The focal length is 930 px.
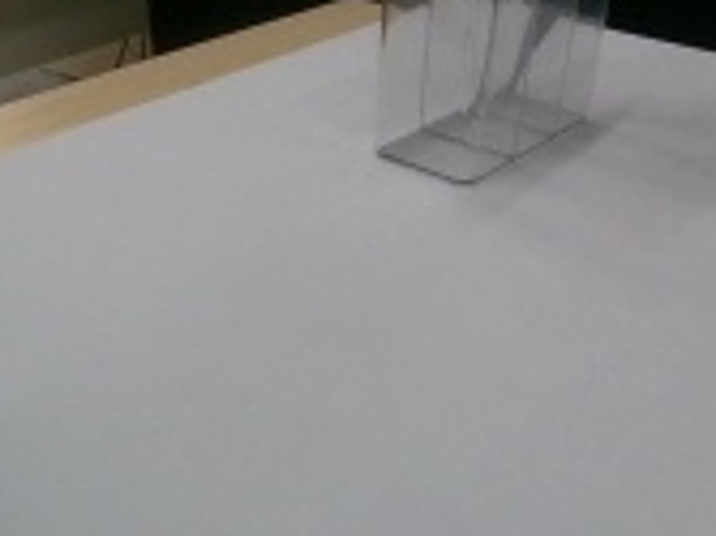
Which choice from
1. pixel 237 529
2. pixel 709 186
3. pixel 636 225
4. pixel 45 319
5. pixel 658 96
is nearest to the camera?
pixel 237 529

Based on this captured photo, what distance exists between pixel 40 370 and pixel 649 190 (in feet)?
0.965

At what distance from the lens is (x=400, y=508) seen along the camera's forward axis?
26.5 cm

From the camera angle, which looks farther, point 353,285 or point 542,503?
point 353,285

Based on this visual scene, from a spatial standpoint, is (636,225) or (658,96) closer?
(636,225)

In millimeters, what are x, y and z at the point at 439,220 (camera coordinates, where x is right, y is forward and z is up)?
(36, 418, 21)

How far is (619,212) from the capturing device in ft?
1.413

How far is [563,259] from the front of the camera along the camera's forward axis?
39.2 cm

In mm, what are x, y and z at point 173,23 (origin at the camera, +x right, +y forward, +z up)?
(-305, 1533, 403)

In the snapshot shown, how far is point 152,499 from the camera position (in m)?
0.263

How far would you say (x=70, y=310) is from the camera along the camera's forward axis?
0.343 metres

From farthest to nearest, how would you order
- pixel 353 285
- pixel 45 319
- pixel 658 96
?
1. pixel 658 96
2. pixel 353 285
3. pixel 45 319

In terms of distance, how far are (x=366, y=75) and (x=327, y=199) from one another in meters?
0.170

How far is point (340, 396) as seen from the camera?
1.007 ft

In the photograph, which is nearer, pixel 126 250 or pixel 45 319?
pixel 45 319

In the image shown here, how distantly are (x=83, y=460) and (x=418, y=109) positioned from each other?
0.245 metres

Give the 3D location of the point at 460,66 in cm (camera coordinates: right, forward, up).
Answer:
(4.6, 42.7, 9.2)

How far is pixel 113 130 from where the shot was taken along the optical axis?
487 mm

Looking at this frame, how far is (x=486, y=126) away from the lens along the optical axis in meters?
0.440

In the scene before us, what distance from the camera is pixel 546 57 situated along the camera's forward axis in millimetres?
458

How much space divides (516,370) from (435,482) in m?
0.066

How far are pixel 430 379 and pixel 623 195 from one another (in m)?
0.182

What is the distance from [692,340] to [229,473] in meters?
0.179
